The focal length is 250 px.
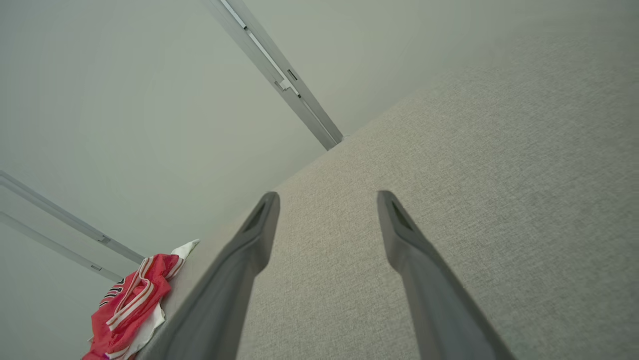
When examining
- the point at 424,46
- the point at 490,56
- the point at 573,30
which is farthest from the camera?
the point at 424,46

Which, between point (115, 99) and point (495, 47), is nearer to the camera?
point (495, 47)

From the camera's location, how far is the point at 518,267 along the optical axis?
0.166 meters

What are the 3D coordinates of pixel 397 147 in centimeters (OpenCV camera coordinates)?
(10.9, -4.3, 33.7)

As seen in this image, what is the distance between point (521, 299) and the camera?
15.4 centimetres

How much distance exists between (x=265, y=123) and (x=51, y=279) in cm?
85.5

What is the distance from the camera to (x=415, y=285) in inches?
2.80

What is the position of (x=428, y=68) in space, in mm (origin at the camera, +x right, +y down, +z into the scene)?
(298, -298, 658)

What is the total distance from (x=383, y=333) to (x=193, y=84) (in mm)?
723

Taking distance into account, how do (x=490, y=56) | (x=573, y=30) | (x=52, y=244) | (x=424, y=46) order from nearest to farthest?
(x=573, y=30) < (x=490, y=56) < (x=424, y=46) < (x=52, y=244)

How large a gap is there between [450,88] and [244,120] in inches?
21.70

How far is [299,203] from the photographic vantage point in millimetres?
393

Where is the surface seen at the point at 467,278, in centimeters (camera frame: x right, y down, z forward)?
(11.2, 7.5, 18.1)

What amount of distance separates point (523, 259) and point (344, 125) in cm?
62.0

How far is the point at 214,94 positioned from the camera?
0.684m

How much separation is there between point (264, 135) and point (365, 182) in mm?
502

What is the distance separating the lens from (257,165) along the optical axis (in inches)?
31.55

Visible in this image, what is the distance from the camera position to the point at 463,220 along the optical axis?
0.212 m

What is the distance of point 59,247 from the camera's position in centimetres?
83.0

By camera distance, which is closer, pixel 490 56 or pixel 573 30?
pixel 573 30

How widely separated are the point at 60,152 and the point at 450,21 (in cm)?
120.5

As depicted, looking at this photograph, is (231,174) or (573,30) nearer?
(573,30)

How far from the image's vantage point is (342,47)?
2.067 feet
